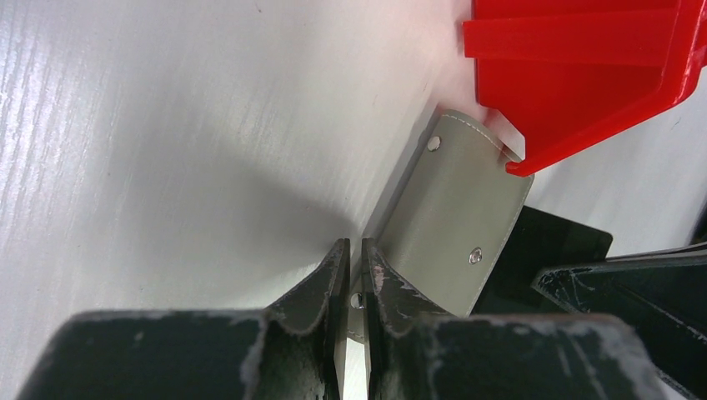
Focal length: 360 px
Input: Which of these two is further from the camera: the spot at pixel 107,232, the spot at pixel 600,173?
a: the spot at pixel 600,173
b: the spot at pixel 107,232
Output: a
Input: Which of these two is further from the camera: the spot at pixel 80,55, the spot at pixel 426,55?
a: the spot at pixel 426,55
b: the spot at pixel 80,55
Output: a
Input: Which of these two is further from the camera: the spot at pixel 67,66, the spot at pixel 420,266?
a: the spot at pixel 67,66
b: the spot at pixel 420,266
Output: b
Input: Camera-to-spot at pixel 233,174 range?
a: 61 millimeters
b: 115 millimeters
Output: b
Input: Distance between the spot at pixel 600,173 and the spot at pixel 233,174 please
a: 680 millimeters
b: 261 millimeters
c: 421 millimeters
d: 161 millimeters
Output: b
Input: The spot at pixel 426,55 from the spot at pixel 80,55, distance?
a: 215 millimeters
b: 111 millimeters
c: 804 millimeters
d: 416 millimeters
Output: b
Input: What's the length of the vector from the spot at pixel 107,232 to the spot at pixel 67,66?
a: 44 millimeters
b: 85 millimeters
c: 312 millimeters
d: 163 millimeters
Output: a
